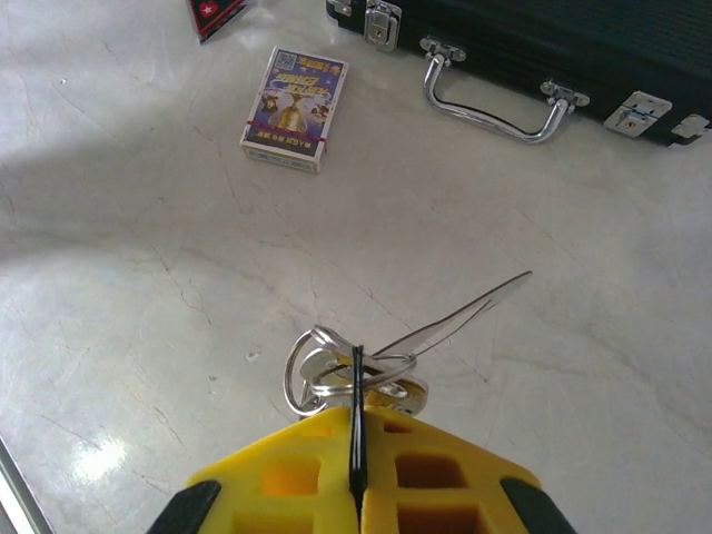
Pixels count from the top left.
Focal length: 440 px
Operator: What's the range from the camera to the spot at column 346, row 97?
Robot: Estimated at 34.6 centimeters.
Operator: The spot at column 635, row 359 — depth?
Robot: About 30.0 centimeters.
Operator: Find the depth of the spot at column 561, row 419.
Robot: 29.1 centimeters or so.
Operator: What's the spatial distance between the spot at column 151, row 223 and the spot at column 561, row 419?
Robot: Estimated: 32.0 centimeters.
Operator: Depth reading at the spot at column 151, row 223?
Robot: Roughly 32.3 centimeters.
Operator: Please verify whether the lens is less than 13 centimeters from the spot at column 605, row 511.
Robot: no
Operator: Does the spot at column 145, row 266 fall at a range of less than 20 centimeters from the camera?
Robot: no
